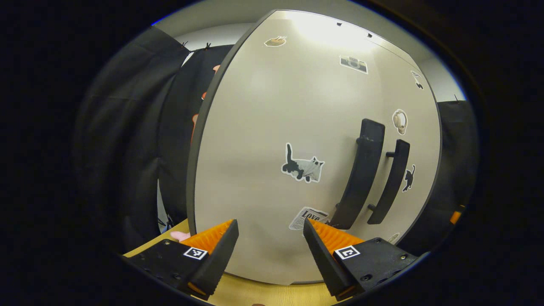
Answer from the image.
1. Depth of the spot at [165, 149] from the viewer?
67.8 cm.
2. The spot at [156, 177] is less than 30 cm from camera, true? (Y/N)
N.
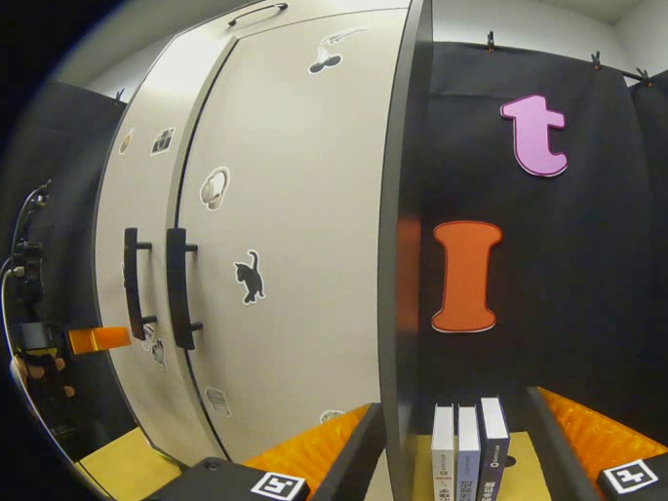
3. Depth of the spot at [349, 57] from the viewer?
29.9 cm.
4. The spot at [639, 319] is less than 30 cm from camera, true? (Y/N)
N.
